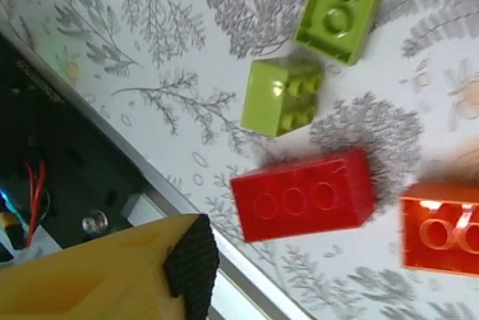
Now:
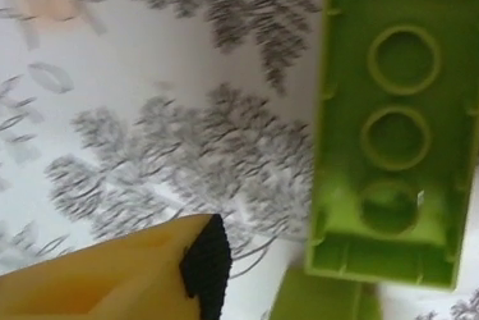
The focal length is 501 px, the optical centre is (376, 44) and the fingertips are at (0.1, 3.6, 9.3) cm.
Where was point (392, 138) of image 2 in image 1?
out of view
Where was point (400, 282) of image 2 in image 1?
[328, 59]
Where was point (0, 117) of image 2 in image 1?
out of view
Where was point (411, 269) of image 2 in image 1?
[335, 53]
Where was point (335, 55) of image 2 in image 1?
out of view
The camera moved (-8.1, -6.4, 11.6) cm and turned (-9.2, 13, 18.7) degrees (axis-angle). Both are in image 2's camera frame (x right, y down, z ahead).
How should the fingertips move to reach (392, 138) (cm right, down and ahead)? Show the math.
Same point in image 1: out of view, so can't triangulate
Estimated depth ≈ 10.0 cm
Right of the camera = (x - centre x) * depth / focal length = (392 - 376) * 10.0 / 501 = 0.3 cm
Down from the camera = (y - centre y) * depth / focal length = (138 - 44) * 10.0 / 501 = 1.9 cm
Offset = (right, down, depth) - fingertips = (0.3, 1.9, 10.0) - (0.1, 3.6, 9.3) = (0.2, -1.7, 0.7) cm
Between the fingers? maybe
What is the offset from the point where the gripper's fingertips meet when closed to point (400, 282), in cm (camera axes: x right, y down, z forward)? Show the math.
Same point in image 1: (328, 59)
Lens distortion: small
With the camera's turn undone = (328, 59) rotated by (9.2, -13, -18.7) degrees = (204, 13)
Disparity in y = 13 - 282 = -269 px
Pixels from centre = 13 - 44 = -31 px
Depth = (focal length * move down - pixels from centre * move ahead) / disparity = (501 * (-6.4) - (-31) * 11.6) / (-269) = (-3206.4 - (-359.6)) / (-269) = -2846.8 / (-269) = 10.6 cm
Right of the camera = (x - centre x) * depth / focal length = (400 - 376) * 10.6 / 501 = 0.5 cm
Down from the camera = (y - centre y) * depth / focal length = (282 - 44) * 10.6 / 501 = 5.0 cm
Offset = (right, down, depth) - fingertips = (0.5, 5.0, 10.6) - (0.1, 3.6, 9.3) = (0.4, 1.4, 1.3) cm
Between the fingers? no
